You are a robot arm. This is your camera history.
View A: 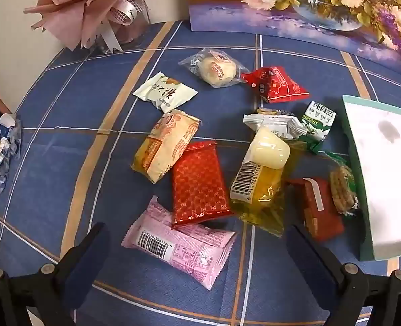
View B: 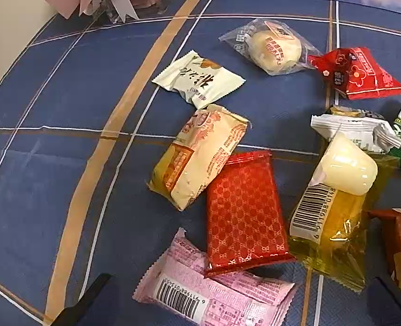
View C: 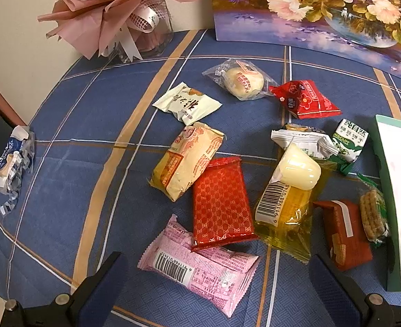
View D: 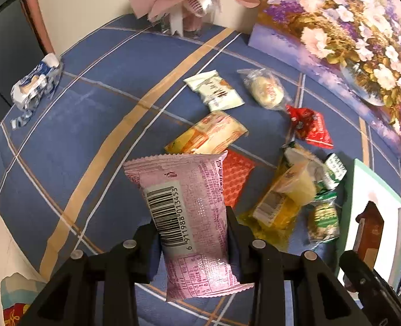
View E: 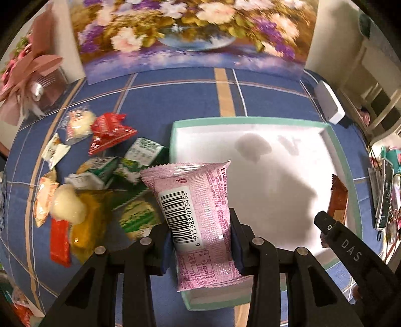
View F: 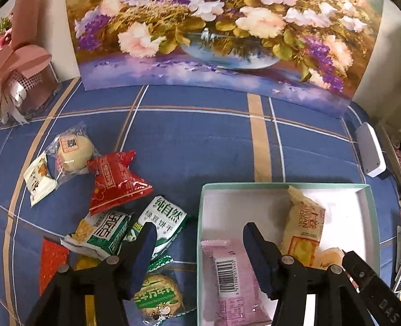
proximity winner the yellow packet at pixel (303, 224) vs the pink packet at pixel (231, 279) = The pink packet.
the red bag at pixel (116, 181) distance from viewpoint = 17.2 centimeters.
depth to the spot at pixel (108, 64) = 27.6 centimeters.
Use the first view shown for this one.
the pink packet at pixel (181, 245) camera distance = 18.0 centimeters.
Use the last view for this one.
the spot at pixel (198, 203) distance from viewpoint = 21.0 centimeters.
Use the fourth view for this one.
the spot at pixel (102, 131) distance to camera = 23.9 centimeters.
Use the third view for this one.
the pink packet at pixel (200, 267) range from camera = 16.8 centimeters.
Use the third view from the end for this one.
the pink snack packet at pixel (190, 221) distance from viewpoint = 8.7 centimeters.
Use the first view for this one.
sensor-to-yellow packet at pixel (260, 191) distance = 19.1 centimeters.
